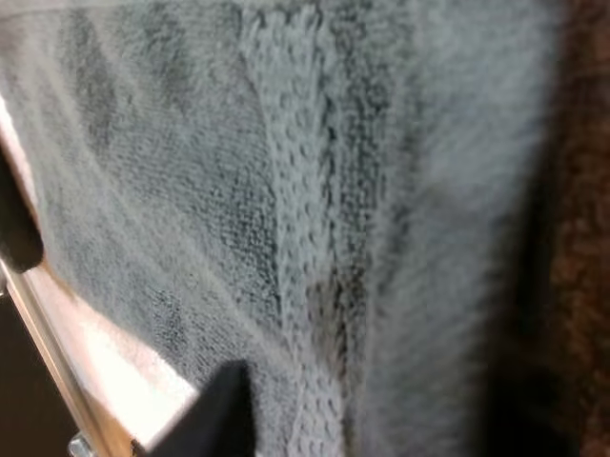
How far away does pixel (5, 241) sit from the point where this was shot? (Unit: cm) Tell me briefly.
=> About 41.7 centimeters from the camera.
In terms of depth, which comes first from the camera: pixel (246, 168) or pixel (465, 261)? Answer in a sentence.
=> Pixel (465, 261) is in front.
From the camera, how far is pixel (218, 352)? (Unit: cm) Tell me briefly.
=> Around 20.3 centimeters.
what is distance of pixel (154, 223) to the camera
(Unit: cm) Tell me briefly.
=> Looks like 20.0 centimeters.
Which is the far one, pixel (557, 297) or pixel (254, 37)? Answer in a sentence.
=> Pixel (254, 37), it's more distant.
What distance separates pixel (254, 37) from pixel (557, 297)? (Unit: cm) Tell me briefly.
=> Estimated: 7.7 centimeters.
Quick check: how far is pixel (5, 241) from pixel (246, 168)? (Unit: cm) Tell me briefly.
=> 34.0 centimeters or so.
